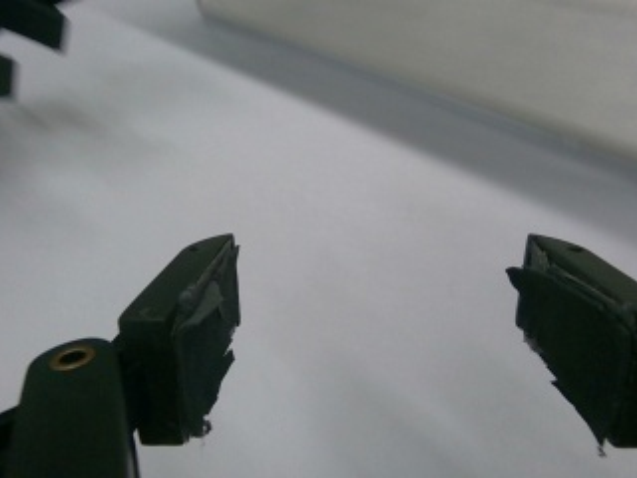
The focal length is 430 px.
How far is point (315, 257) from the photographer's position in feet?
0.70

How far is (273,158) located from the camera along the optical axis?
263 mm

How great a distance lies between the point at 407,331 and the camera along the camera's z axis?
181mm

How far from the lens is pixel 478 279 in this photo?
0.625 feet

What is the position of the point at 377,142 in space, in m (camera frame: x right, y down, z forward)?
(0.035, -0.058, 0.257)

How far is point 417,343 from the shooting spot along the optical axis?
0.18 m

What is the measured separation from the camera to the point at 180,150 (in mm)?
283

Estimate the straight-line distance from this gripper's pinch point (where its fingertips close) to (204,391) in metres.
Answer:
0.05

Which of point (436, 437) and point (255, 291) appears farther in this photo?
point (255, 291)

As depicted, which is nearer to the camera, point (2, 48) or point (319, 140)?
point (319, 140)

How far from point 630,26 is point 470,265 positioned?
21.4cm

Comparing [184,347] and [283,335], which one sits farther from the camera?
[283,335]

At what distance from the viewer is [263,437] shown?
16.6 centimetres

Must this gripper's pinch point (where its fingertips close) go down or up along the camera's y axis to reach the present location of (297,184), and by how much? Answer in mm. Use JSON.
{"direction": "up", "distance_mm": 37}

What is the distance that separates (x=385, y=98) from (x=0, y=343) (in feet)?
0.82

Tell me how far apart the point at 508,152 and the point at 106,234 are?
0.23 metres

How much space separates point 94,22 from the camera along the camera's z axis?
419 millimetres

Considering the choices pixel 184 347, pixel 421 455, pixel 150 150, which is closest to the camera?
pixel 184 347

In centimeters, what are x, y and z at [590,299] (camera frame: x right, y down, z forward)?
(4.9, 1.1, 7.4)

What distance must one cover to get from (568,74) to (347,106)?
0.14 meters

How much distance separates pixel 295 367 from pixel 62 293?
131 mm

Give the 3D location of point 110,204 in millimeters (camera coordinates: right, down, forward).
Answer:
(-122, -21, 262)

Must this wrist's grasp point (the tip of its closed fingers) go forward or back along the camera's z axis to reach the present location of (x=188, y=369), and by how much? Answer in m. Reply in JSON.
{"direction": "back", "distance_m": 0.038}

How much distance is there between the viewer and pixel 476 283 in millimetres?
190

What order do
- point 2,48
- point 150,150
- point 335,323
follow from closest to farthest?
point 335,323 → point 150,150 → point 2,48

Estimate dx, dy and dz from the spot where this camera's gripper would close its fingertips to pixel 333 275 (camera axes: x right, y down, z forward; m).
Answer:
(-0.008, 0.011, 0.093)

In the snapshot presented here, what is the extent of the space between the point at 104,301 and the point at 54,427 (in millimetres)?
178
